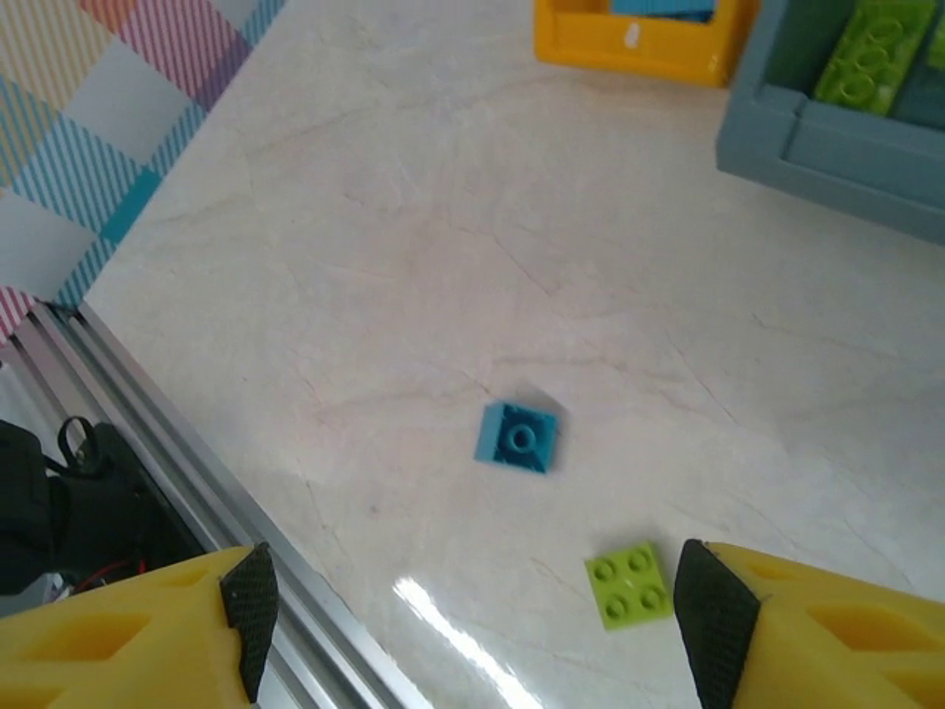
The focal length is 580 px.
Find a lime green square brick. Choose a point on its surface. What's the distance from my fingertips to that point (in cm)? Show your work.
Where the fingertips would meet: pixel (474, 575), depth: about 9.3 cm
Lime green square brick: pixel (629, 584), depth: about 25.7 cm
Ahead = object depth - fingertip depth = 25.7 - 9.3 = 16.4 cm
Right of the fingertips: about 7.2 cm
Down from the fingertips: about 6.6 cm
Distance = sqrt(ahead^2 + right^2 + down^2) = sqrt(16.4^2 + 7.2^2 + 6.6^2) = 19.1 cm
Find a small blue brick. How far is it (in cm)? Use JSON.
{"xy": [519, 437], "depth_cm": 30.6}
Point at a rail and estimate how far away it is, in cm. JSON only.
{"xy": [192, 473], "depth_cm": 42.3}
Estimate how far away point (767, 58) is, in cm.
24.3
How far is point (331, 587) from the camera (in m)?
0.344
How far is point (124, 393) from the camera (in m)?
0.486
